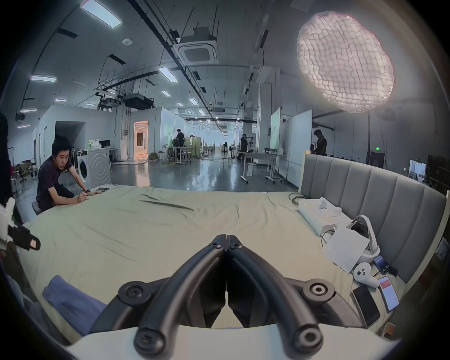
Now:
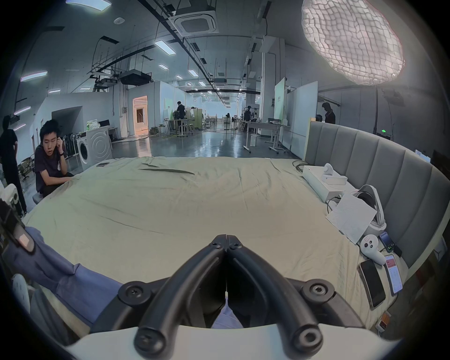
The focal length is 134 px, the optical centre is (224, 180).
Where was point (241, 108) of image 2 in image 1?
[238, 137]
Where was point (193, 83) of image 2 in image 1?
[193, 111]
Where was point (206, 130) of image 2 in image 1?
[204, 159]
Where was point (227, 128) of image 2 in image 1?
[224, 157]
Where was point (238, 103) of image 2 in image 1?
[235, 131]
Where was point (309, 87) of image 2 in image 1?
[304, 116]
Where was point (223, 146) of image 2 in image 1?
[220, 176]
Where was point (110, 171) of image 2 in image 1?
[111, 199]
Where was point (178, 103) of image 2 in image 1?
[178, 130]
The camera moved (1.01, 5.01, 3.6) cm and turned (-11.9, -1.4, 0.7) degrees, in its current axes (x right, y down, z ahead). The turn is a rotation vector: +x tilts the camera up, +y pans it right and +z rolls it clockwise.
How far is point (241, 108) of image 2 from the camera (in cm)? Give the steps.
Match in image 1: (238, 137)
Lens distortion: too large to triangulate
Depth by eye ≈ 606.2 cm
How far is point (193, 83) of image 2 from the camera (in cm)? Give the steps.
Match in image 1: (193, 111)
Lens distortion: too large to triangulate
Depth by eye ≈ 590.2 cm
